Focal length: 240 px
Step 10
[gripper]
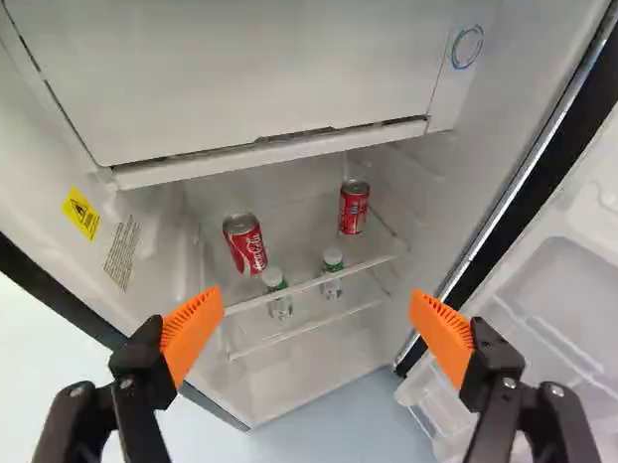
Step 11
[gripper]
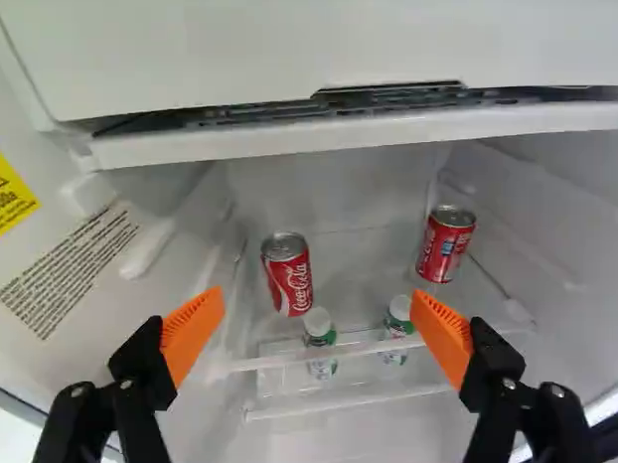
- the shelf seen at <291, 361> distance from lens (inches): 10.7
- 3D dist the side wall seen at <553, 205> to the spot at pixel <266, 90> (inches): 12.2
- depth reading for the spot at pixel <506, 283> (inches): 12.3
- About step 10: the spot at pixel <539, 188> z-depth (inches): 9.6
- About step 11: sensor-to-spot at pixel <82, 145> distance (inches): 5.4
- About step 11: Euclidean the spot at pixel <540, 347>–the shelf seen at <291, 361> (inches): 12.0
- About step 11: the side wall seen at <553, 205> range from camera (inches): 9.4
